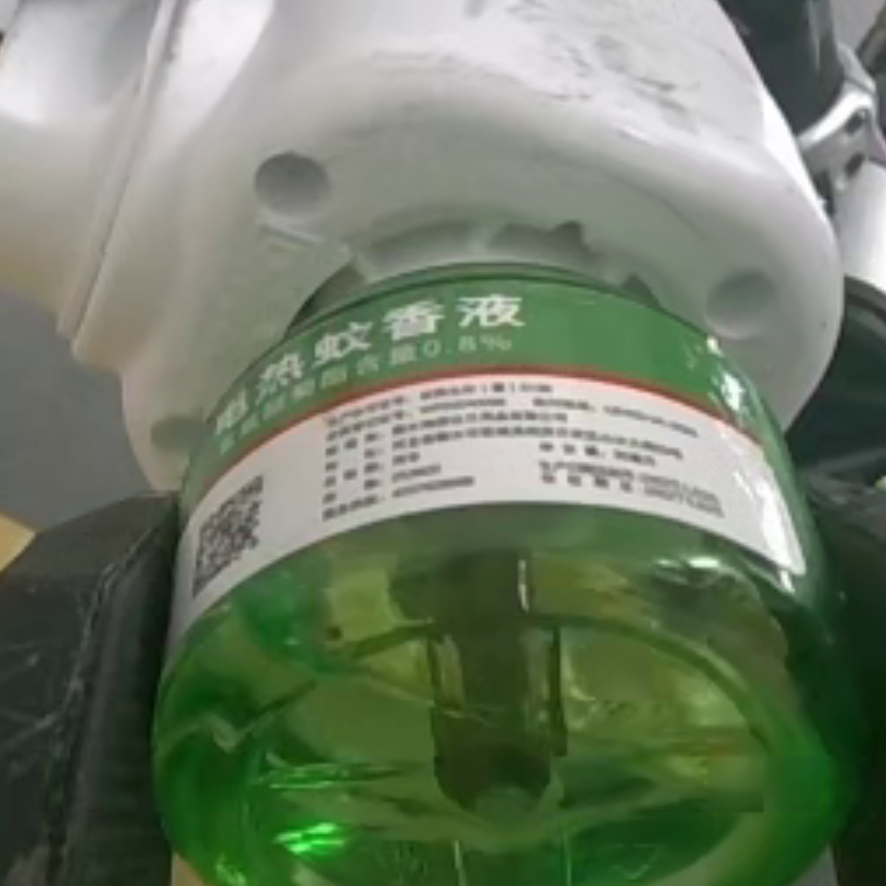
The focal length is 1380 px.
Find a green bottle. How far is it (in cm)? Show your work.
Location: (506, 716)
Edges: (173, 621), (831, 621)
Apparent size = 831 - 173 = 658 px
Actual size ~ 3.5 cm
Distance = focal length * actual size / apparent size = 1380 * 3.5 / 658 = 7.3 cm
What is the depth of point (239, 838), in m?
0.080
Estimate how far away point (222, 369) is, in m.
0.105
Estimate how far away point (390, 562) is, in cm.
7.1
